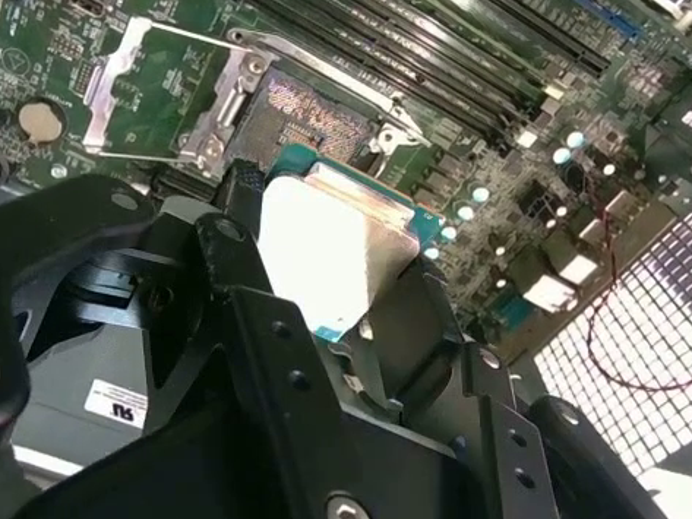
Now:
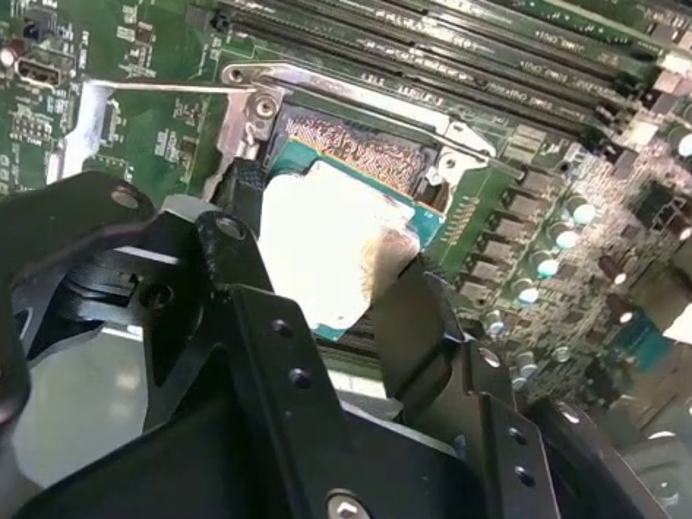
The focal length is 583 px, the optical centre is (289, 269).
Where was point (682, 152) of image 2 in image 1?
[556, 161]
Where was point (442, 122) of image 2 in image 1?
[387, 104]
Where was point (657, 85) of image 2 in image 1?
[543, 107]
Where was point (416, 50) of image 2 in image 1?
[376, 45]
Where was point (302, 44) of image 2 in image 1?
[293, 23]
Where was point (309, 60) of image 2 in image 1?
[296, 37]
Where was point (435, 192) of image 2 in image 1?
[373, 158]
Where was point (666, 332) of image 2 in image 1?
[525, 295]
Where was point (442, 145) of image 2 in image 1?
[384, 122]
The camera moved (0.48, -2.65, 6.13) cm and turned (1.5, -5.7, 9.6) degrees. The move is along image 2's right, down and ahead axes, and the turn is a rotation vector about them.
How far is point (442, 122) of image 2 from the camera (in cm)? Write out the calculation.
In image 1: (387, 104)
Lens distortion: small
Without the rotation = (387, 104) rotated by (-1.5, 5.7, -9.6) degrees = (418, 98)
Shift in x = 418 − 442 = -24 px
Pixels from centre = 418 − 289 = 129 px
Depth = (focal length × move right − pixels from centre × move ahead) ÷ shift = (583 × 0.48 − 129 × 6.13) ÷ (-24) = (279.84 − 790.77) ÷ (-24) = -510.93 ÷ (-24) = 21.3 cm
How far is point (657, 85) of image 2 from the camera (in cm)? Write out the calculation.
In image 1: (543, 107)
Lens distortion: small
Without the rotation = (543, 107) rotated by (-1.5, 5.7, -9.6) degrees = (581, 69)
Shift in x = 581 − 657 = -76 px
Pixels from centre = 581 − 289 = 292 px
Depth = (focal length × move right − pixels from centre × move ahead) ÷ shift = (583 × 0.48 − 292 × 6.13) ÷ (-76) = (279.84 − 1789.96) ÷ (-76) = -1510.12 ÷ (-76) = 19.9 cm
